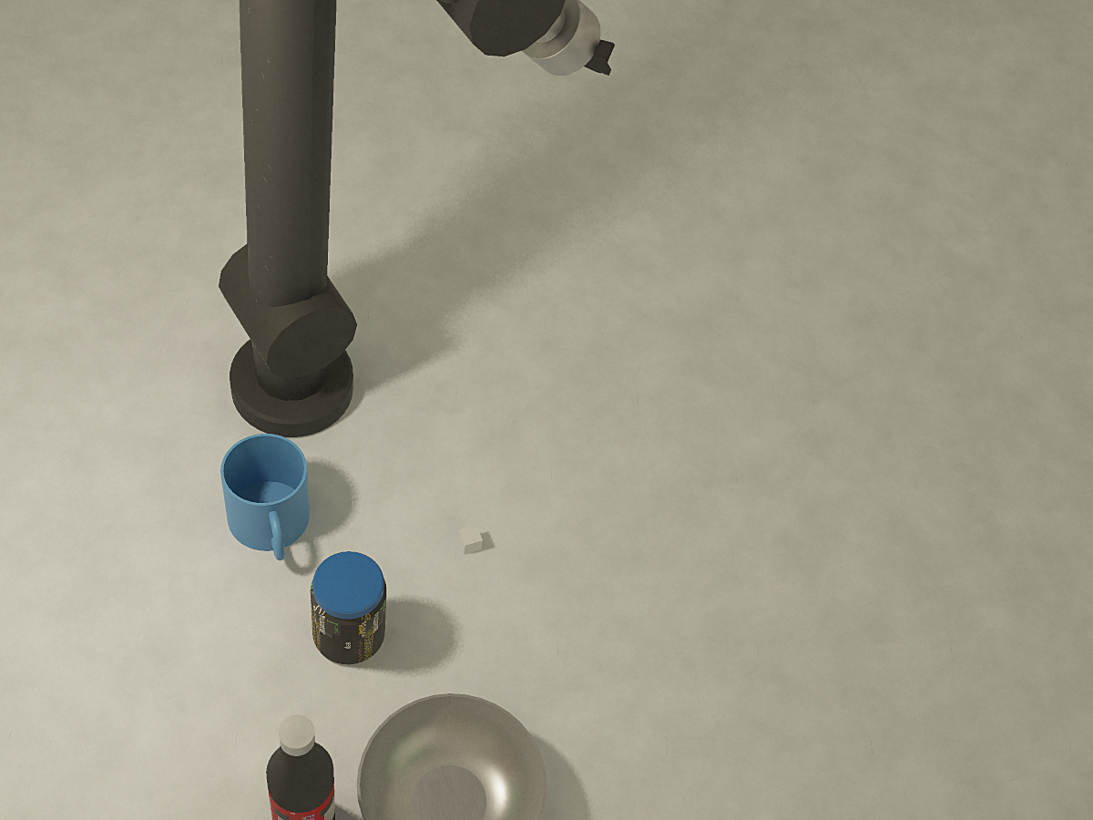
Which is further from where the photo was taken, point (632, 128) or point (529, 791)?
point (632, 128)

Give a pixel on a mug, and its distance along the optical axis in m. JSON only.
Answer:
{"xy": [266, 481], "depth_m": 1.594}

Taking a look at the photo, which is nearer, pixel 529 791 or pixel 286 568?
pixel 529 791

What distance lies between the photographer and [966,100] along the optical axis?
210.4cm

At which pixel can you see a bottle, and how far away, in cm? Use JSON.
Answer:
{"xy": [301, 774], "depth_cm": 123.4}

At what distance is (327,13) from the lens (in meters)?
1.205

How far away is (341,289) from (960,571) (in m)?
0.819

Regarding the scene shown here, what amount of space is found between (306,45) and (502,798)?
29.37 inches

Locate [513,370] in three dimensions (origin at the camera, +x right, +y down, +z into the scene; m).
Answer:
(-0.041, -0.048, 1.727)

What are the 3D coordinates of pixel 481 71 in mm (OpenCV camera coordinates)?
(-93, -483, 2022)

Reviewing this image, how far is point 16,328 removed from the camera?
66.16 inches

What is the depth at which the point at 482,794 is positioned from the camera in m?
1.417

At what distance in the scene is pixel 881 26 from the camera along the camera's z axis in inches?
85.79

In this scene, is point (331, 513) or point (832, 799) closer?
point (832, 799)

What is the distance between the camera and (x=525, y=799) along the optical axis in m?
1.398

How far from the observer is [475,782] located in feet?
4.671

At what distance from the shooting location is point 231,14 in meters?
2.033

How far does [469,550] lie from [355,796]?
0.985ft

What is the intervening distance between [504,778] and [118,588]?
1.500 ft
